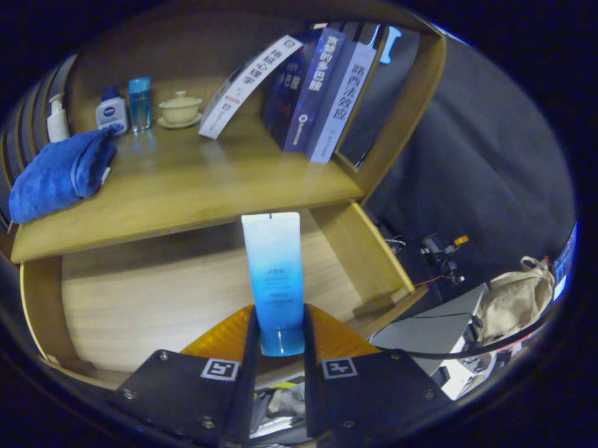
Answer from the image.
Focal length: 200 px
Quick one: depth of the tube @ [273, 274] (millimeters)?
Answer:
128 mm
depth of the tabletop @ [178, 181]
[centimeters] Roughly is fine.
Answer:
21 cm
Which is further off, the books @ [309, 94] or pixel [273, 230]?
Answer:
the books @ [309, 94]
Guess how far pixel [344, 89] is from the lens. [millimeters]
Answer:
210 mm
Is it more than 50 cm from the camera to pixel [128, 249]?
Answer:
no
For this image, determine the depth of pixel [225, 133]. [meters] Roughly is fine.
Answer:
0.32 m
